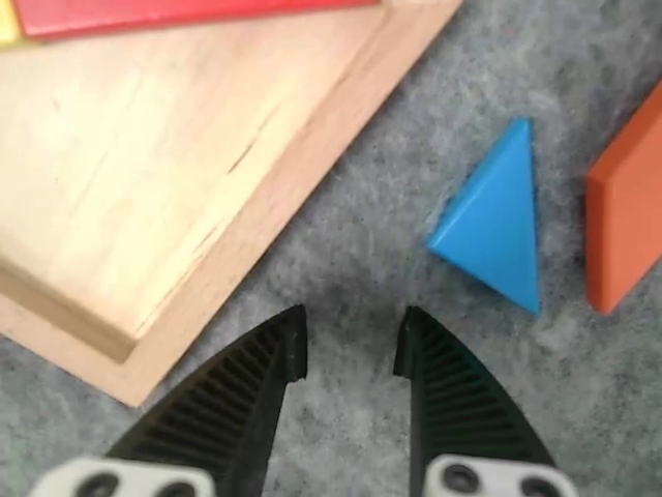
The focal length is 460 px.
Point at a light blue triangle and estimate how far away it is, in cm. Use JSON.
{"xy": [483, 233], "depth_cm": 10.6}
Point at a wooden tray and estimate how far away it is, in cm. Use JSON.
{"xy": [161, 152], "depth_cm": 10.4}
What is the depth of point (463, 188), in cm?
10.6
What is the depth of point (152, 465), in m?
0.071
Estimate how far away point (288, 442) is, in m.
0.133
